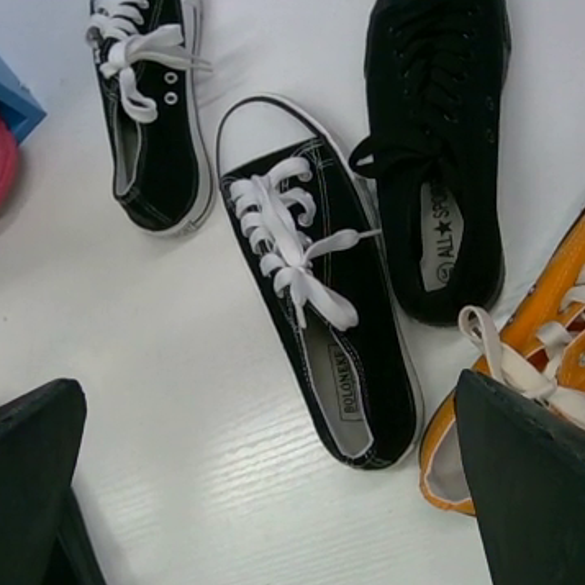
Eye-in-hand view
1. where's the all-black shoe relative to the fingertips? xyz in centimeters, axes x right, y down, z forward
(8.0, -11.4, 18.5)
